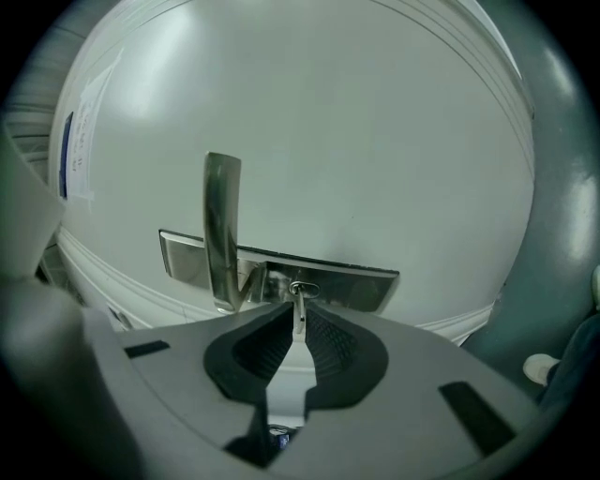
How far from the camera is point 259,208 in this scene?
14.0cm

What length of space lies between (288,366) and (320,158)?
33.1 centimetres

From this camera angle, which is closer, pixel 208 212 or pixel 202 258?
pixel 208 212

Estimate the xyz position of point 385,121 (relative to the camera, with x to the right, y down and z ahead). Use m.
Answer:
(0.089, -0.120, 0.111)

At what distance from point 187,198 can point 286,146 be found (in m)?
0.123

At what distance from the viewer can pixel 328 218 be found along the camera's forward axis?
0.476 feet

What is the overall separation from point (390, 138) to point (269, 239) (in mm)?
171

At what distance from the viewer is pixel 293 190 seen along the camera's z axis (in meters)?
0.135

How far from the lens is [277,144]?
119 mm

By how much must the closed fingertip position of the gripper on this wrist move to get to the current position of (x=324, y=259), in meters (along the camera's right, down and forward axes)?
(0.035, -0.027, 0.055)

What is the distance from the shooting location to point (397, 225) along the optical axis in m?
0.149

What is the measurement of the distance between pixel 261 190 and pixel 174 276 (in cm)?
17.3

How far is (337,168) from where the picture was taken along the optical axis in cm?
12.8

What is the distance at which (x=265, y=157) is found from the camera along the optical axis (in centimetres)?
12.3

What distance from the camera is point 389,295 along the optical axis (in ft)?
0.610

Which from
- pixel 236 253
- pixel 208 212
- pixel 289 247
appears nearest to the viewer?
pixel 208 212

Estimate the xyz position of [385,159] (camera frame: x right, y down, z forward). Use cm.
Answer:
(8.8, -8.0, 12.4)

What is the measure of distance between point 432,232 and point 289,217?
0.193 metres

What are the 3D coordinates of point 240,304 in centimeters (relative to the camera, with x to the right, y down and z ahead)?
(-6.3, 7.1, 13.3)

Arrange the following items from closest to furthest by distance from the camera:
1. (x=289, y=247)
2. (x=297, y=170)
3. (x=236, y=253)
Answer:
(x=236, y=253) < (x=297, y=170) < (x=289, y=247)

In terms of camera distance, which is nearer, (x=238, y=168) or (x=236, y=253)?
(x=238, y=168)

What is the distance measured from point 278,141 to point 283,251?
11.4cm

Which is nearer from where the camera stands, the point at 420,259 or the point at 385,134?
the point at 385,134

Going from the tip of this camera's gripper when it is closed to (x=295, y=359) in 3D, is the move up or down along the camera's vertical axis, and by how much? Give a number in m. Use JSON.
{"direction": "down", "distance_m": 0.174}

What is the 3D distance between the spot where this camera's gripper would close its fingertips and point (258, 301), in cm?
8.4

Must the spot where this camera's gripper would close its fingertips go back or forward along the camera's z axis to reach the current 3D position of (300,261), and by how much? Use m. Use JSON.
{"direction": "forward", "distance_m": 0.050}

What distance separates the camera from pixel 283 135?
117 millimetres
